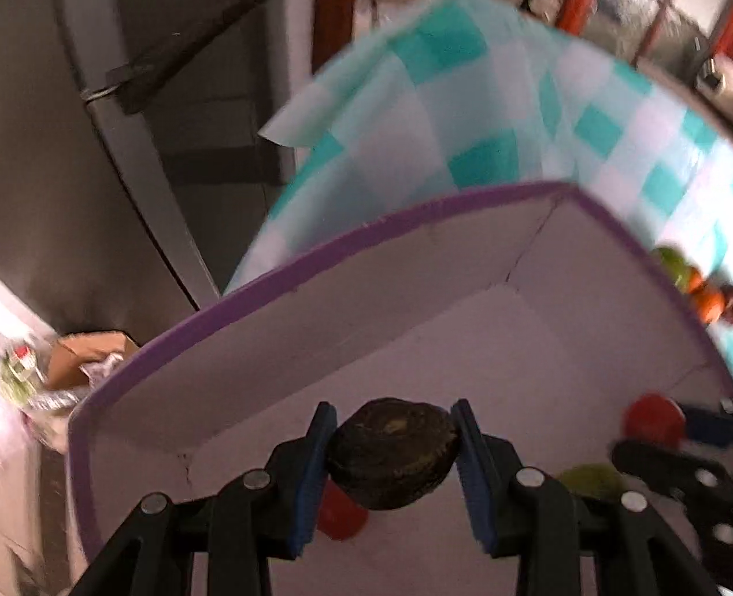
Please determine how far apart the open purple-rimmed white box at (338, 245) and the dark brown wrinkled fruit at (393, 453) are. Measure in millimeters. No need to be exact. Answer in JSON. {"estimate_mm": 93}
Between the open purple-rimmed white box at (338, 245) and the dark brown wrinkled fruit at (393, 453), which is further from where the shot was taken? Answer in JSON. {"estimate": "open purple-rimmed white box"}
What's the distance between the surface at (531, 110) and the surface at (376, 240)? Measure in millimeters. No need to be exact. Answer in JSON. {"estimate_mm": 179}
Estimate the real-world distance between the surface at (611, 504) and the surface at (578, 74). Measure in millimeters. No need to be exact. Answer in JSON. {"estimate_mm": 453}
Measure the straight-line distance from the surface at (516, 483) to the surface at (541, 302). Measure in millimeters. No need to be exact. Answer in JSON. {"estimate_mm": 222}
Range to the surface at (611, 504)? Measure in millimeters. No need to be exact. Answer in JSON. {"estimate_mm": 58}
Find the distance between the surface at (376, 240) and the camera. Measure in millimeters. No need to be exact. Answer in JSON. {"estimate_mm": 165}
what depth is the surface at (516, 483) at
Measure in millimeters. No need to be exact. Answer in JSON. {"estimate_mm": 70}
